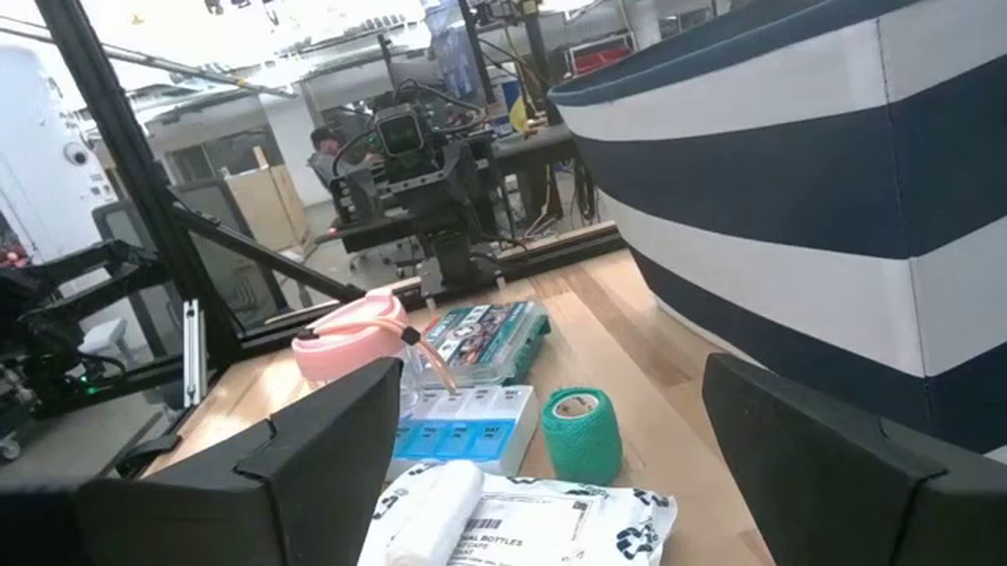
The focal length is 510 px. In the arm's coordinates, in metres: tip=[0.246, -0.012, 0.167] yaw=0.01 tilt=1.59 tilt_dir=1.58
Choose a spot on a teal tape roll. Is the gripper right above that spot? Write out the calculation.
Teal tape roll: at (578, 414)
Spot straight below the gripper: below the picture
Offset right in the picture ≈ 0.009 m
Offset up in the picture ≈ 0.204 m
Picture right, in the arm's axes = (cos(yaw), sin(yaw)) = (cos(0.01), sin(0.01)) = (1.000, 0.010)
Picture up, in the arm's axes = (-sin(yaw), cos(yaw)) = (-0.010, 1.000)
Move = offset right * picture right + offset up * picture up = 0.009 * (1.000, 0.010) + 0.204 * (-0.010, 1.000) = (0.007, 0.204) m
Target = tip + move = (0.246, -0.012) + (0.007, 0.204) = (0.253, 0.192) m
Length of the move = sqrt(0.007^2 + 0.204^2) = 0.204 m
Lined up (within 0.02 m)? 0.204 >= 0.02, so no
